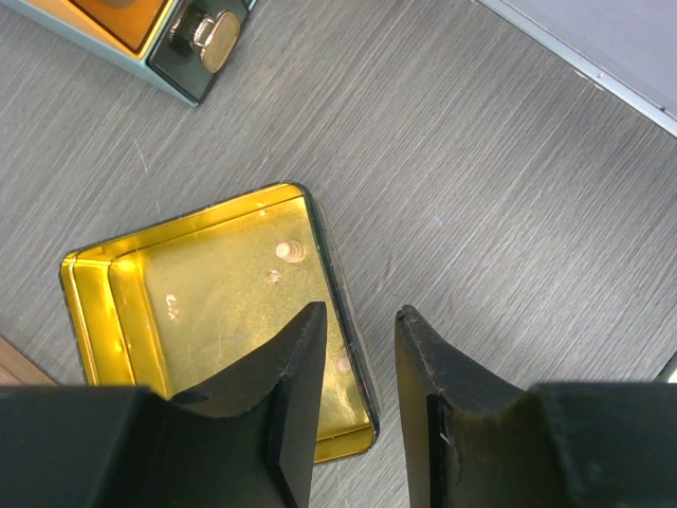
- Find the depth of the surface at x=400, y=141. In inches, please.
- From the viewpoint of this photo, the surface at x=400, y=141 is 12.7 in away.
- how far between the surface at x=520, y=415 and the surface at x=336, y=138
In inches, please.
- Straight-line distance, the surface at x=520, y=415 to the surface at x=336, y=138: 12.2 in.
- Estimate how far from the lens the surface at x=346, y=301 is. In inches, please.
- From the viewpoint of this photo, the surface at x=346, y=301 is 12.0 in away.
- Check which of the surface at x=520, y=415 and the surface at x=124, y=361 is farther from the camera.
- Between the surface at x=124, y=361 and the surface at x=520, y=415, the one that lies farther from the camera is the surface at x=124, y=361.
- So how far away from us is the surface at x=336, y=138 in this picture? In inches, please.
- Looking through the camera, the surface at x=336, y=138 is about 13.0 in away.
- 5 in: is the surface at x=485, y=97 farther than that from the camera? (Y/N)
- Y
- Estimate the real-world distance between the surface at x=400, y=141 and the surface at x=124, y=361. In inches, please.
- The Euclidean distance from the surface at x=400, y=141 to the surface at x=124, y=361 measures 10.0 in.
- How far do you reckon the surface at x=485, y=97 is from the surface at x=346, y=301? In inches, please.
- distance from the surface at x=485, y=97 to the surface at x=346, y=301 is roughly 6.7 in
